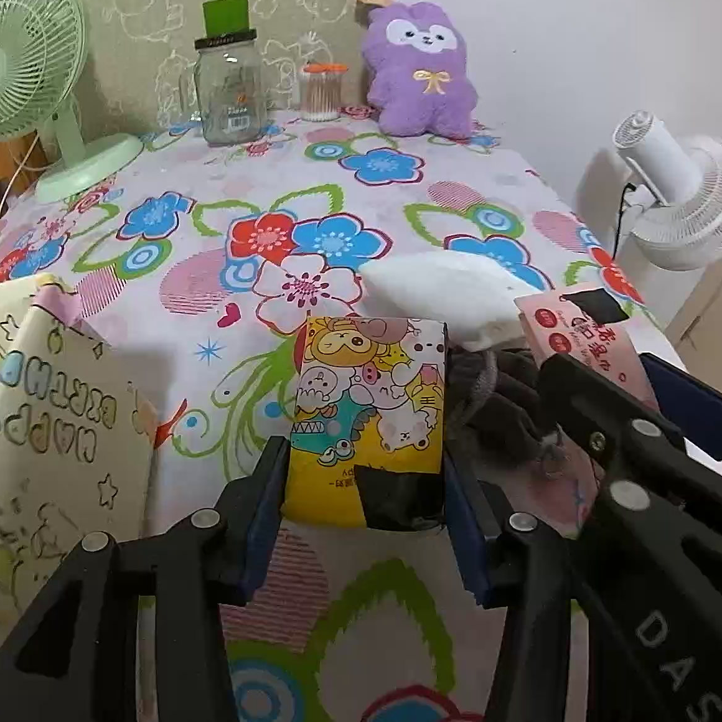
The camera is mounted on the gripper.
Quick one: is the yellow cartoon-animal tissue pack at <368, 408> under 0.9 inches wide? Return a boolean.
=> false
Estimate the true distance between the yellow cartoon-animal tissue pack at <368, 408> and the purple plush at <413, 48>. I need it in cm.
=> Best guess: 45 centimetres.
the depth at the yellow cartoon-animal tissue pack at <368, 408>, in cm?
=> Maybe 12 centimetres.
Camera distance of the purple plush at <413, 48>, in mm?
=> I'd say 352 millimetres.
